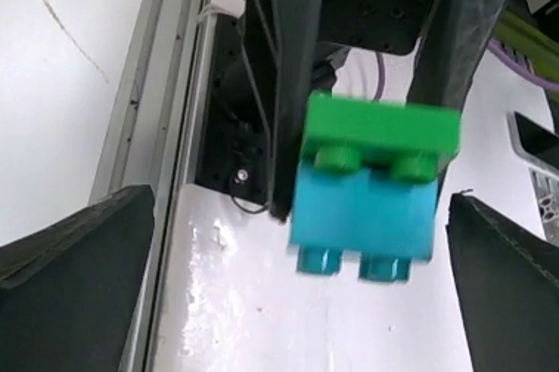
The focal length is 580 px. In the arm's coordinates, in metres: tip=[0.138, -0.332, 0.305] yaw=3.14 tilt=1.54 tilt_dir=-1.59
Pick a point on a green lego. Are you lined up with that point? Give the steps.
Green lego: at (410, 140)
Going straight down, the gripper lands at: (296, 204)
Offset right in the image ≈ 0.000 m
Offset up in the image ≈ -0.006 m (as if seen from straight overhead; perspective puts the point's pixel above the landing spot)
Image right, in the arm's axes = (cos(yaw), sin(yaw)) = (cos(3.14), sin(3.14)) = (-1.000, 0.002)
Image up, in the arm's axes = (-sin(yaw), cos(yaw)) = (-0.002, -1.000)
Move = offset right × image right + offset up × image up = 0.000 × (-1.000, 0.002) + (-0.006) × (-0.002, -1.000) = (0.000, 0.006) m
Target = tip + move = (0.138, -0.332) + (0.000, 0.006) = (0.138, -0.326) m
Distance to move = √(0.000² + 0.006²) = 0.006 m
Lined up (within 0.02 m)? 0.006 < 0.02, so yes
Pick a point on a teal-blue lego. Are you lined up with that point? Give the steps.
Teal-blue lego: at (365, 214)
Going straight down, the gripper lands at: (296, 204)
Offset right in the image ≈ 0.002 m
Offset up in the image ≈ -0.014 m
Image right, in the arm's axes = (cos(yaw), sin(yaw)) = (cos(3.14), sin(3.14)) = (-1.000, 0.002)
Image up, in the arm's axes = (-sin(yaw), cos(yaw)) = (-0.002, -1.000)
Move = offset right × image right + offset up × image up = 0.002 × (-1.000, 0.002) + (-0.014) × (-0.002, -1.000) = (-0.002, 0.014) m
Target = tip + move = (0.138, -0.332) + (-0.002, 0.014) = (0.136, -0.318) m
Distance to move = √((-0.002)² + 0.014²) = 0.014 m
Lined up (within 0.02 m)? 0.014 < 0.02, so yes
